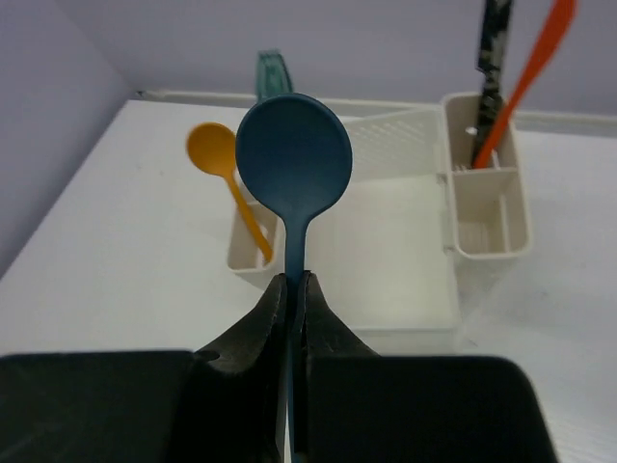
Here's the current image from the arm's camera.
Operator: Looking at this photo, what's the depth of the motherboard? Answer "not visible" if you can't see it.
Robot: not visible
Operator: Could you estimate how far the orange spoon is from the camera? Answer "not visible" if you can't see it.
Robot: ~297 mm
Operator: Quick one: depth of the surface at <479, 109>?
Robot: ~271 mm
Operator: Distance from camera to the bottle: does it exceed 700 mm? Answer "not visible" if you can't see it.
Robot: not visible
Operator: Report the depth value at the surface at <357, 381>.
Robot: ~32 mm
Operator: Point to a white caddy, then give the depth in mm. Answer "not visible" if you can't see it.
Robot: <395, 251>, 386 mm
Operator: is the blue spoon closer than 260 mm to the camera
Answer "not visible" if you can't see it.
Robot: Yes
